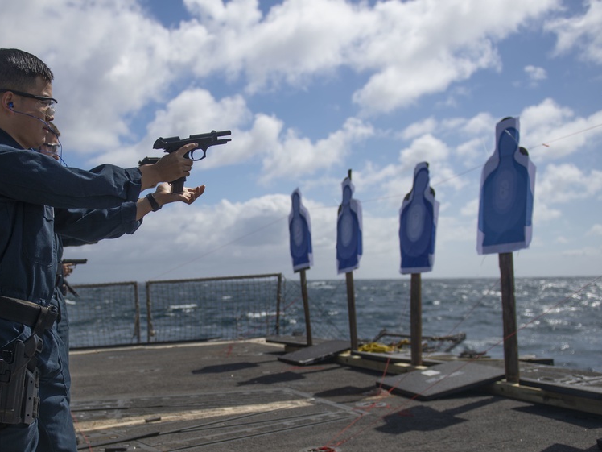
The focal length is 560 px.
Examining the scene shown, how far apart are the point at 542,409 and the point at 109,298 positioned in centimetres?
1150

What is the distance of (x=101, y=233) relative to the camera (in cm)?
239

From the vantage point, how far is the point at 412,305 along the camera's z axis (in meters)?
7.33

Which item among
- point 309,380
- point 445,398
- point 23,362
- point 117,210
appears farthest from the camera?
point 309,380

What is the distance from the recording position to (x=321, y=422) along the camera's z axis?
4.75m

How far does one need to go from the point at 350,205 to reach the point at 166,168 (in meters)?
7.13

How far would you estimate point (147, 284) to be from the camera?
12.8 meters

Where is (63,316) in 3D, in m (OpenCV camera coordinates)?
(-0.97, 0.37, 2.33)

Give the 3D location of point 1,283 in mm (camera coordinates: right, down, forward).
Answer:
(-992, 190, 1900)

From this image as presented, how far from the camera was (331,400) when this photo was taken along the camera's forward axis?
5714 millimetres

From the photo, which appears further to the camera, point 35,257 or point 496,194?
point 496,194

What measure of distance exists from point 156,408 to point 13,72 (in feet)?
13.7

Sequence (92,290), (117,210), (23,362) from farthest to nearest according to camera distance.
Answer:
(92,290)
(117,210)
(23,362)

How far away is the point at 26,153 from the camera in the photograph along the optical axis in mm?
1926

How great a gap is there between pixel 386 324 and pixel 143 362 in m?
21.8

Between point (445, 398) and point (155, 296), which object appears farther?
point (155, 296)

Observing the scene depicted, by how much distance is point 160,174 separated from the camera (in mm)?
2240

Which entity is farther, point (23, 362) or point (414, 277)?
point (414, 277)

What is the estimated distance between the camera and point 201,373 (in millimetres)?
7734

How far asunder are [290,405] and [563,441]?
251cm

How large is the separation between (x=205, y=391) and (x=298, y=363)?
1.96 metres

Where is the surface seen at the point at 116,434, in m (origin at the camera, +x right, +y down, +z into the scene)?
(-1.48, 1.67, 4.55)

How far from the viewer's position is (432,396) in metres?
5.45
